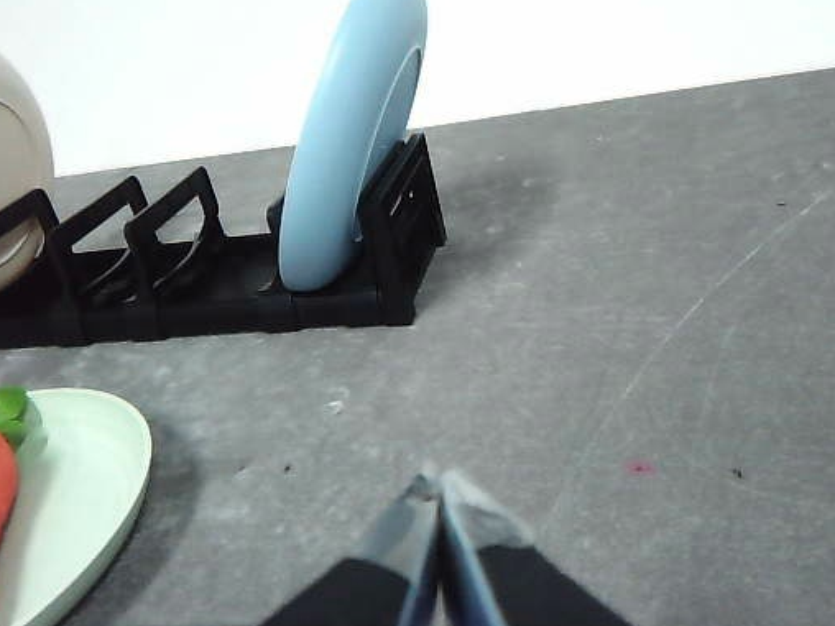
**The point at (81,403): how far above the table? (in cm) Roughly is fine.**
About 2 cm.

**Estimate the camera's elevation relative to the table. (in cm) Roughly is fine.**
About 21 cm.

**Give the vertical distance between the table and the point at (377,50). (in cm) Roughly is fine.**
About 15 cm.

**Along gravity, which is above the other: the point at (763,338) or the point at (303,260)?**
The point at (303,260).

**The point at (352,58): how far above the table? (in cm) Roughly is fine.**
About 15 cm.

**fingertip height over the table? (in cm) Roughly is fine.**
About 12 cm.

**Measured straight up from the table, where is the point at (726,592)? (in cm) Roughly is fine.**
About 0 cm.

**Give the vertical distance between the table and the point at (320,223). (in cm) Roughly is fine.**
About 8 cm.

